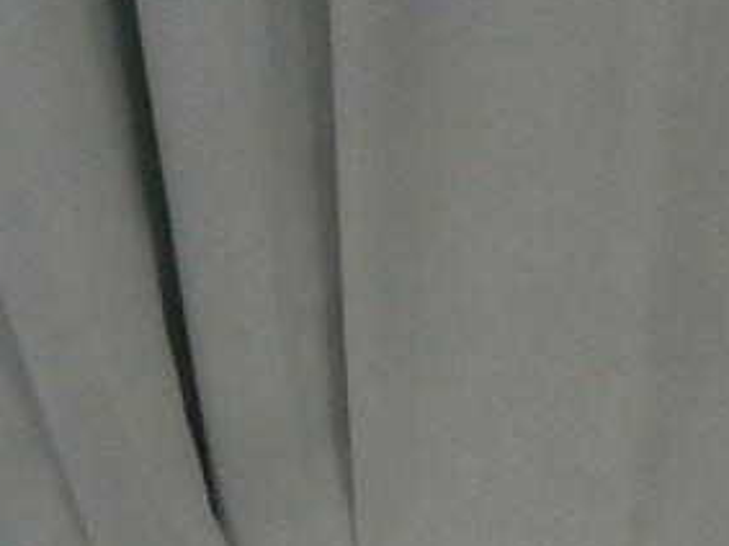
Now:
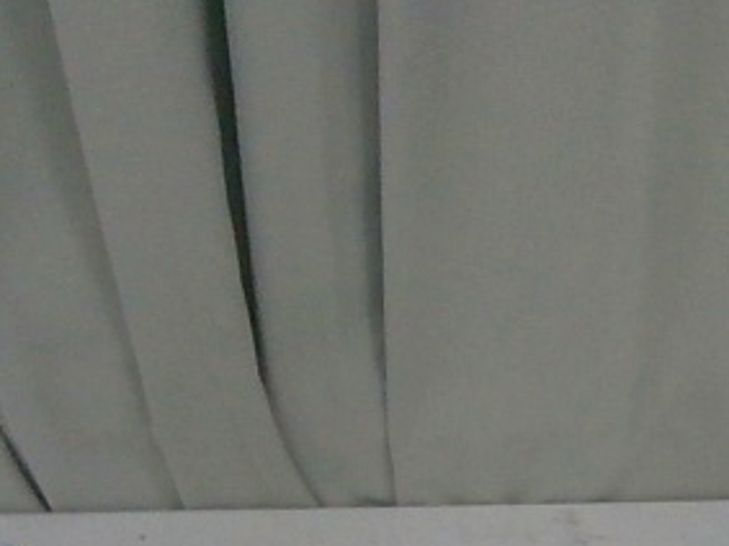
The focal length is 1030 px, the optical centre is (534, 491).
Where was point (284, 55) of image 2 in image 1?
[227, 179]
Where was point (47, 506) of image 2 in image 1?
out of view
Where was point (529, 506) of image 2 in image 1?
out of view
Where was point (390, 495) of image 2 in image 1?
out of view
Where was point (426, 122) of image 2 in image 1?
[396, 250]
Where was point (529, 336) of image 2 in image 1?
[515, 467]
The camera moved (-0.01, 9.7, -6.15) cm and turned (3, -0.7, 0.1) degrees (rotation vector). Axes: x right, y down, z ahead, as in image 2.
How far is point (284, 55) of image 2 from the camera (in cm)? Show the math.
In image 1: (227, 179)
Lens distortion: small
With the camera's turn undone = (227, 179) rotated by (-3, 0.7, -0.1) degrees = (244, 239)
Shift in y = 239 − 55 = 184 px
Pixels from centre = 239 − 491 = -252 px
Depth = (focal length × move down − pixels from centre × move ahead) ÷ shift = (1030 × 9.7 − (-252) × (-6.15)) ÷ 184 = (9991 − 1549.8) ÷ 184 = 8441.2 ÷ 184 = 45.9 cm
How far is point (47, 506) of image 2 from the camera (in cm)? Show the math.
In image 1: out of view, so can't triangulate
Depth by eye ≈ 63.4 cm
